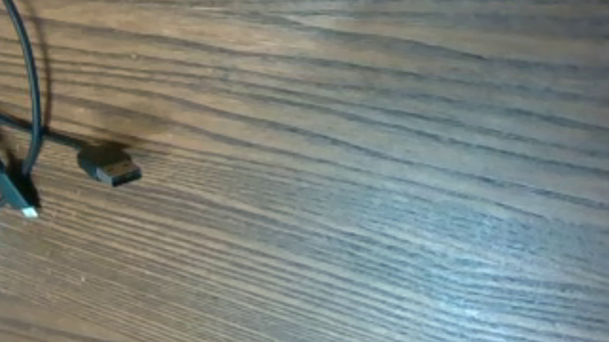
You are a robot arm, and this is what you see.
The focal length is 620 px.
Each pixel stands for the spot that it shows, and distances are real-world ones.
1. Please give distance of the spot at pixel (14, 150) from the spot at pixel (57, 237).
46 millimetres
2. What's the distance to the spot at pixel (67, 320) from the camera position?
305 millimetres
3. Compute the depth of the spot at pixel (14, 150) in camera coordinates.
261 millimetres
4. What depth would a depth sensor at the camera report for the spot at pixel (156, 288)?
265 millimetres
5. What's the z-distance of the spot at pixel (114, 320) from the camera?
288 millimetres
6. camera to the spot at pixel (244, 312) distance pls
251 millimetres
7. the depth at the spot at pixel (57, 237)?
277 millimetres
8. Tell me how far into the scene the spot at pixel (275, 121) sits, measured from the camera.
203 millimetres
